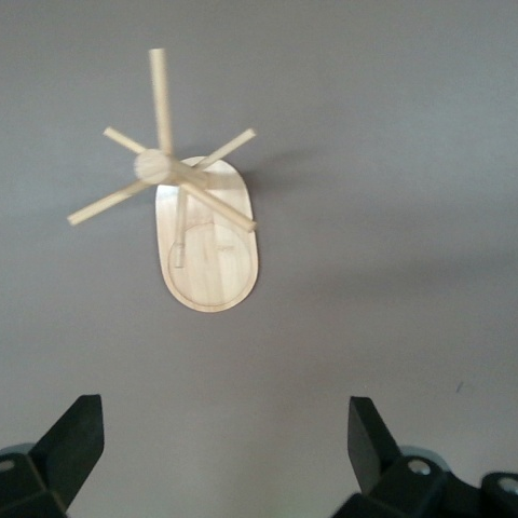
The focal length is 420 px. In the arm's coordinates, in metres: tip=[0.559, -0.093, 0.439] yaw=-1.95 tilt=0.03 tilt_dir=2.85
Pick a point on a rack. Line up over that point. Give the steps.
Rack: at (195, 216)
Spot straight below the gripper: (243, 270)
Gap right in the picture ≈ -0.066 m
Gap up in the picture ≈ 0.078 m
Picture right, in the arm's axes = (cos(yaw), sin(yaw)) = (cos(-1.95), sin(-1.95)) = (-0.370, -0.929)
Picture up, in the arm's axes = (-sin(yaw), cos(yaw)) = (0.929, -0.370)
Move = gap right × picture right + gap up × picture up = -0.066 × (-0.370, -0.929) + 0.078 × (0.929, -0.370) = (0.097, 0.032) m
New position = tip + move = (0.559, -0.093) + (0.097, 0.032) = (0.656, -0.061) m
Length of the move = √(0.097² + 0.032²) = 0.102 m
Already lined up (within 0.02 m)? 0.102 ≥ 0.02, so no
